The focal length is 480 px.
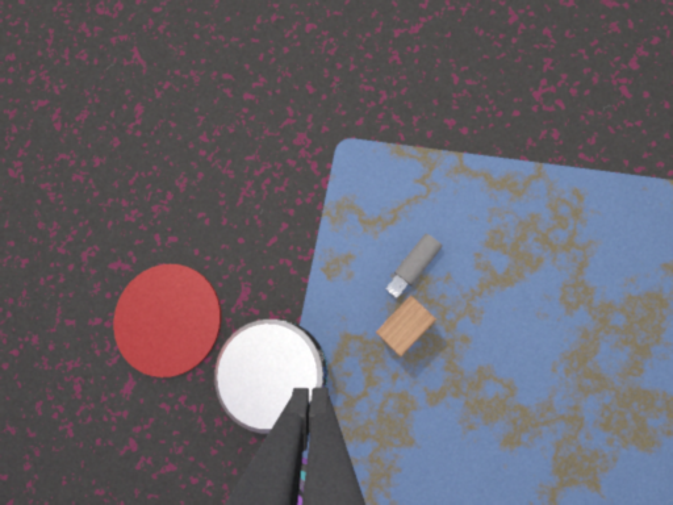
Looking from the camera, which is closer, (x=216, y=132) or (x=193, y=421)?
(x=193, y=421)

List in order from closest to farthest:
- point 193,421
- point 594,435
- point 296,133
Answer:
point 594,435 < point 193,421 < point 296,133

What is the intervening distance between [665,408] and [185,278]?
0.39 m

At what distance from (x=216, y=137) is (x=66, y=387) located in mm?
259

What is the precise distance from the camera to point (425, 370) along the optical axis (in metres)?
0.38

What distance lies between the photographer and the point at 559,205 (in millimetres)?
389

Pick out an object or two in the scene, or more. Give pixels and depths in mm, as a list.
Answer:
- can (267, 371): 361 mm
- plug (414, 264): 382 mm
- block (405, 325): 349 mm
- coaster (167, 320): 412 mm

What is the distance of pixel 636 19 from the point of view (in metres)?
0.41

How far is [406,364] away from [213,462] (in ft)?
0.58

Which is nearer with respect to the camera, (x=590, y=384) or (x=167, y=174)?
(x=590, y=384)

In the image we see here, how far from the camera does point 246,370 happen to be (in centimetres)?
36.4

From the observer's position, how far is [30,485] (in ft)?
1.33

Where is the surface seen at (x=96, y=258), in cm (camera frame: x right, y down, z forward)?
(-22.0, 0.5, 43.6)

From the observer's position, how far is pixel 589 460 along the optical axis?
0.35 m

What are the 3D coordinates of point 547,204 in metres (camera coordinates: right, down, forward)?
(0.173, -0.039, 0.390)

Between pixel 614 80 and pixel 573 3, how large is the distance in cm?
8.1

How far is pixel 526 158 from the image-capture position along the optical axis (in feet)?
1.31

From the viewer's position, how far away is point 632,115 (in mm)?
395
